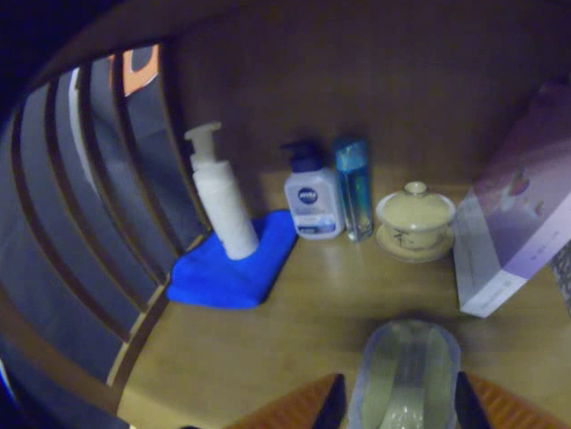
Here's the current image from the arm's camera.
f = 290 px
In this image, which is closer: the blue cloth seen at (x=227, y=272) or the spot at pixel (x=244, y=355)? Tell me briefly.
Answer: The spot at pixel (x=244, y=355) is the nearer one.
In this image, which is closer: the small blue-capped bottle seen at (x=314, y=196) or the wooden countertop seen at (x=273, y=340)? Tell me briefly.
Answer: The wooden countertop is the nearer one.
In this image, which is closer: the slim blue bottle seen at (x=353, y=185) or the lidded tea bowl seen at (x=415, y=218)? Tell me briefly.
Answer: The lidded tea bowl is the nearer one.
In this image, which is closer: the spot at pixel (x=211, y=239) or the white pump bottle seen at (x=218, y=196)? Tell me briefly.
Answer: The white pump bottle seen at (x=218, y=196) is the nearer one.
